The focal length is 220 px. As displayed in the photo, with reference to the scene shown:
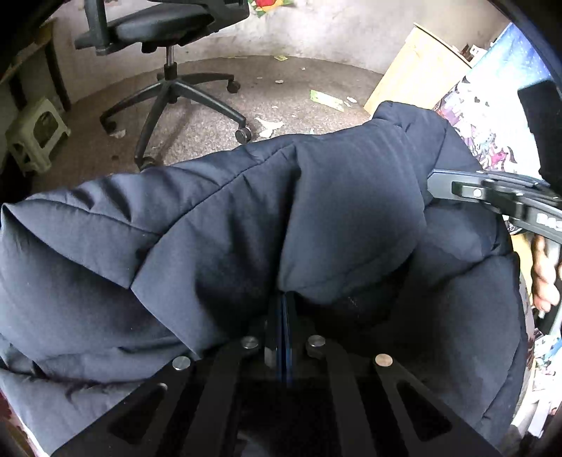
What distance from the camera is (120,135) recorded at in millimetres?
649

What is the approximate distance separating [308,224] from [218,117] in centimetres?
87.0

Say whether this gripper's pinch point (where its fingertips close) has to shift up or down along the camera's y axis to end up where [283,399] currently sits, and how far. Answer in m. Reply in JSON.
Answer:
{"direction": "down", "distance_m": 0.021}

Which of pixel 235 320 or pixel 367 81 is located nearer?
pixel 235 320

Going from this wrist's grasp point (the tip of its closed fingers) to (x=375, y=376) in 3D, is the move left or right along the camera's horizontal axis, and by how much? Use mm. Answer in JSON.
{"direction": "right", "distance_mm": 35}

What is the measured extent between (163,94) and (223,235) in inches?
31.09

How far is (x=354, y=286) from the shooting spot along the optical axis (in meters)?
0.129

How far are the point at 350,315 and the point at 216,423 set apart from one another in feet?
0.368

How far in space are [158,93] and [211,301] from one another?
821mm

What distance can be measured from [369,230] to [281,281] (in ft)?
0.206

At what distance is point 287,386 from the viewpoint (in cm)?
6.4

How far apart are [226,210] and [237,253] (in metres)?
0.021

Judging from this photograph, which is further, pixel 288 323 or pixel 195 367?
pixel 288 323

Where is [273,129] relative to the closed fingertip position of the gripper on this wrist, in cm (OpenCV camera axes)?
(-1.3, -51.3, 69.9)

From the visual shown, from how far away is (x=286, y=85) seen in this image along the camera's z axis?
1026 millimetres

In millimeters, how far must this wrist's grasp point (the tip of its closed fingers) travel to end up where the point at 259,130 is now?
839

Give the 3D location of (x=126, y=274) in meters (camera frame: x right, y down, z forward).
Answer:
(-0.069, 0.014, 0.082)

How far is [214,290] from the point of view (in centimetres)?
9.2

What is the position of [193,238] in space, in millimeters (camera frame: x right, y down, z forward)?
(-36, -2, 90)

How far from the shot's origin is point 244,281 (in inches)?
4.07

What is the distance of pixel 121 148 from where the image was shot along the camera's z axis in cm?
62.8

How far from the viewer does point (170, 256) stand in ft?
0.283

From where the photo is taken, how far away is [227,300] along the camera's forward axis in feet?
0.318

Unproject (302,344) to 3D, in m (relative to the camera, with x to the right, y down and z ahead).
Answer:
(0.010, 0.041, 0.081)

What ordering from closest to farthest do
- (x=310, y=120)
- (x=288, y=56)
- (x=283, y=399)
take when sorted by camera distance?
(x=283, y=399) → (x=310, y=120) → (x=288, y=56)

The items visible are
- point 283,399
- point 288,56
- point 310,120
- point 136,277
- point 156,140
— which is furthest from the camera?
point 288,56

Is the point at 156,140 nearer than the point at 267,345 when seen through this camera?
No
